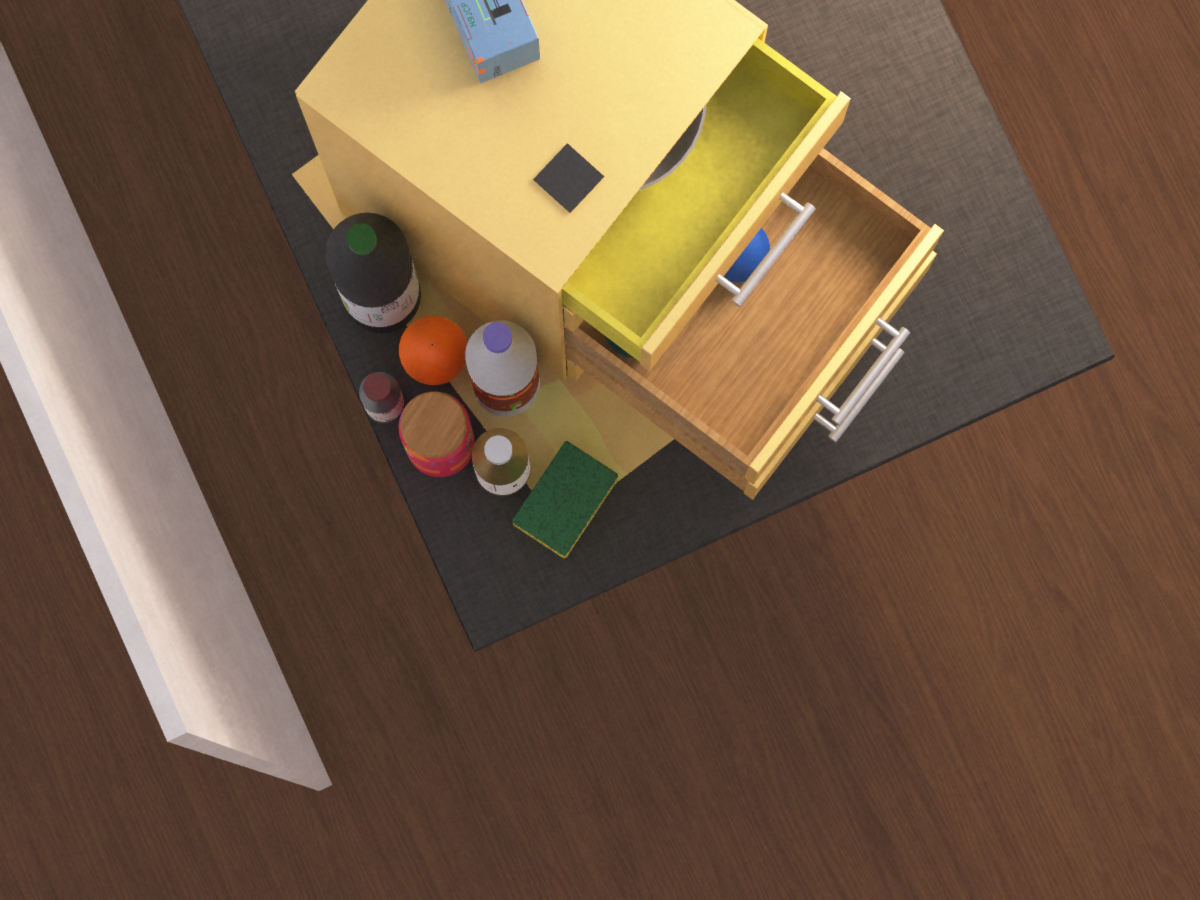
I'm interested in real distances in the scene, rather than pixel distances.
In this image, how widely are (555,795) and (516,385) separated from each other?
3.903 feet

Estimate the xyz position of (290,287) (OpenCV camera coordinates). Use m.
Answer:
(-0.448, -0.235, 4.391)

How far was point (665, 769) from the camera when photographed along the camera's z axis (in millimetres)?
4293

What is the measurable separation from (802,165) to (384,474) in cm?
150.3

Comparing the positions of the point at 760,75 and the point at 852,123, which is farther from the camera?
the point at 852,123

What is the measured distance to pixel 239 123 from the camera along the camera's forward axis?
11.394 ft

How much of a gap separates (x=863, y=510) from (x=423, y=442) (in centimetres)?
121.8

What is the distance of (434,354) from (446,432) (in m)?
0.124

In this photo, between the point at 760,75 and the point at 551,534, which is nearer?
the point at 760,75

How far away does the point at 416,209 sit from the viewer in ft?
10.026

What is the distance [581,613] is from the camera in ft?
14.188

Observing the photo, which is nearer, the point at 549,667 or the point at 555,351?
the point at 555,351

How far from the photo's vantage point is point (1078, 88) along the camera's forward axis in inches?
174.53

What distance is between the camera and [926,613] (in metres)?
4.325

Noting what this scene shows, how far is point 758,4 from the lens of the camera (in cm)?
349.3

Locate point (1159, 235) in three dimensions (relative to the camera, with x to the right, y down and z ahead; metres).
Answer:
(0.812, -0.311, 4.402)

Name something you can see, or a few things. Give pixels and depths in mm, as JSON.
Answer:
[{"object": "tile", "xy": [568, 178], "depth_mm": 2927}]

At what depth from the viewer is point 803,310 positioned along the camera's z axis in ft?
10.574
